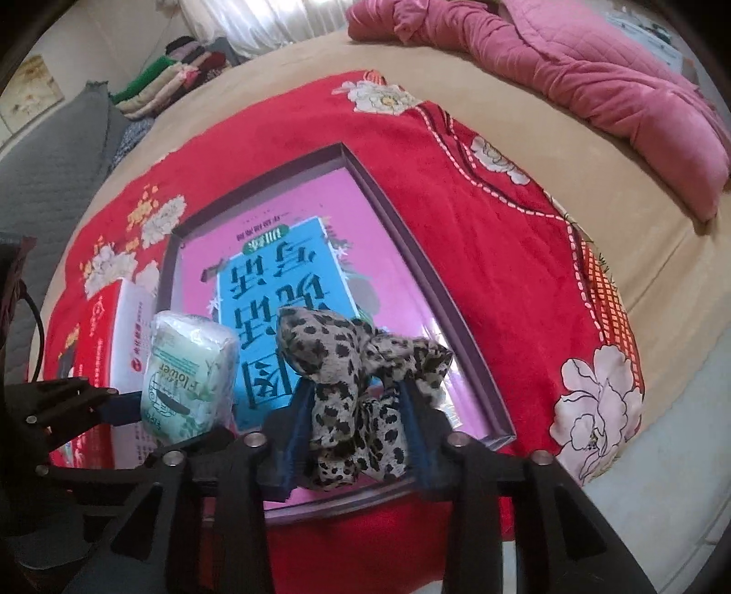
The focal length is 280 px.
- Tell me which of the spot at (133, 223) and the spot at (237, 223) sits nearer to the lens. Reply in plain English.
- Looks like the spot at (237, 223).
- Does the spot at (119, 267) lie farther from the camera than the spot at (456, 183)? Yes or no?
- Yes
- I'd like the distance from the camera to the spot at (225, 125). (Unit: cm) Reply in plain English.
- That's 44.3 cm.
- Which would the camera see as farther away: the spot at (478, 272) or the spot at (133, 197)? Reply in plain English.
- Farther: the spot at (133, 197)
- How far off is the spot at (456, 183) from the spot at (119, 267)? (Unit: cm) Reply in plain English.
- It's about 50.2 cm.
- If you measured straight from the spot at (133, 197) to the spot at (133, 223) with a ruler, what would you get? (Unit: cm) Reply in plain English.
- Somewhere around 11.2 cm.
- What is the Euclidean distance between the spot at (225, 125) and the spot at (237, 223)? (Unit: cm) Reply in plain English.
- They're about 36.8 cm apart.
